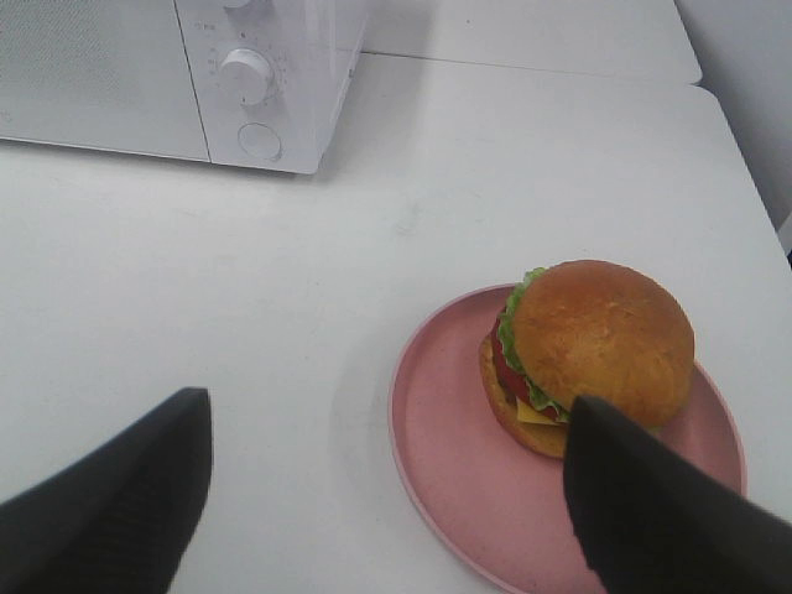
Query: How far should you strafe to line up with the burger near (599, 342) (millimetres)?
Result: Right: 106 mm.
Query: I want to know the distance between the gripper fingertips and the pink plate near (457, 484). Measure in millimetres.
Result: 250 mm.
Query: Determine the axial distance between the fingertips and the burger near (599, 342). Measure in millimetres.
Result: 176 mm.
